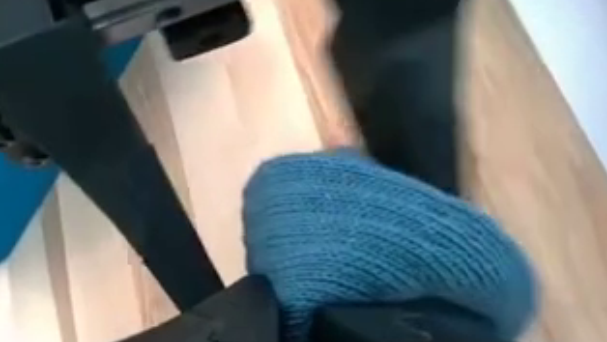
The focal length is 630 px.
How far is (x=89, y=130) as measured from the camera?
0.109 meters

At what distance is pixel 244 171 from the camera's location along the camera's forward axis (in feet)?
1.294

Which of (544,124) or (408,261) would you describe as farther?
(544,124)

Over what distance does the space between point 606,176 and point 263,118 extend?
7.71 inches

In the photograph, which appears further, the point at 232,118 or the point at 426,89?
the point at 232,118

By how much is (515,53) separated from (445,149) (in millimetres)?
292

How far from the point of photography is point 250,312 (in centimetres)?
7.4

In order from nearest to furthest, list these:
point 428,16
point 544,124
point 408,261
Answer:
point 408,261
point 428,16
point 544,124

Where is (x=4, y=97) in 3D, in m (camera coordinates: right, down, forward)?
(-0.051, -0.013, 0.102)

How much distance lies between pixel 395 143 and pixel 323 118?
0.902 ft

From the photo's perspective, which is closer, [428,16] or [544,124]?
[428,16]

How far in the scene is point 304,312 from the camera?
0.290ft

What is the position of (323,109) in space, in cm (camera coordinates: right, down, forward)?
(1.1, -3.8, 40.2)

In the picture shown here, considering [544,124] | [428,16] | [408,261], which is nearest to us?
[408,261]

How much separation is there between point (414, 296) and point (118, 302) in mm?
320

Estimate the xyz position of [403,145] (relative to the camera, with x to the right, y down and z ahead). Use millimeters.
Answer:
(19, -5, 124)

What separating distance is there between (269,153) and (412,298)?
31.0 centimetres

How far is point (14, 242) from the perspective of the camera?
15.83 inches

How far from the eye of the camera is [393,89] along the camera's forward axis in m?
0.123

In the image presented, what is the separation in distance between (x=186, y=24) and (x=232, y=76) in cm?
28.5

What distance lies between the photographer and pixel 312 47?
421 millimetres

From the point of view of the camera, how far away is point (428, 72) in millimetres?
124

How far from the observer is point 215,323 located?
0.226ft
